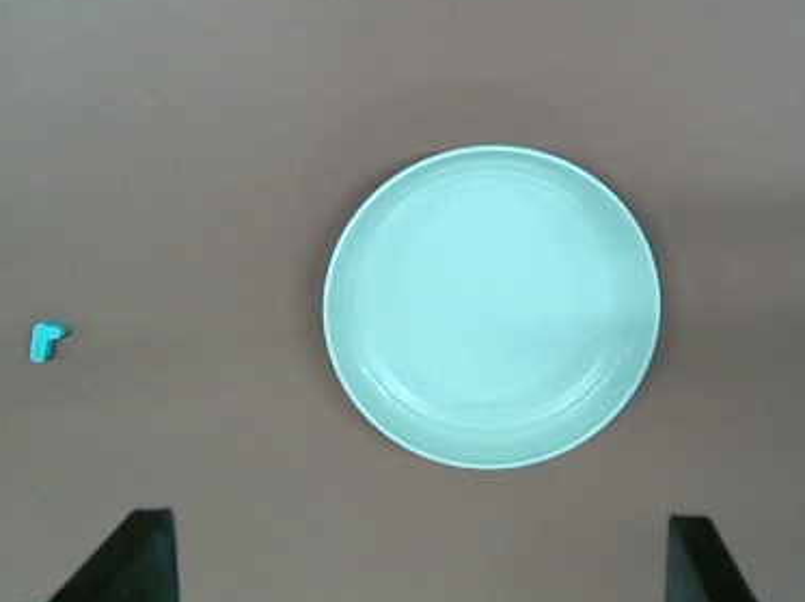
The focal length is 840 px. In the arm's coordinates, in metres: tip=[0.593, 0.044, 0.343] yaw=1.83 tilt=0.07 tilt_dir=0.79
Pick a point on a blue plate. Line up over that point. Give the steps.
Blue plate: at (495, 292)
Spot straight below the gripper: (439, 229)
Gap right in the picture: about 0.033 m
Gap up in the picture: about -0.039 m
Picture right, in the arm's axes = (cos(yaw), sin(yaw)) = (cos(1.83), sin(1.83)) = (-0.256, 0.967)
Picture up, in the arm's axes = (-sin(yaw), cos(yaw)) = (-0.967, -0.256)
Move = gap right * picture right + gap up * picture up = 0.033 * (-0.256, 0.967) + (-0.039) * (-0.967, -0.256) = (0.029, 0.042) m
Target = tip + move = (0.593, 0.044) + (0.029, 0.042) = (0.622, 0.086) m
Distance to move = sqrt(0.029^2 + 0.042^2) = 0.051 m
Lined up before moving (within 0.02 m)? 0.051 >= 0.02, so no
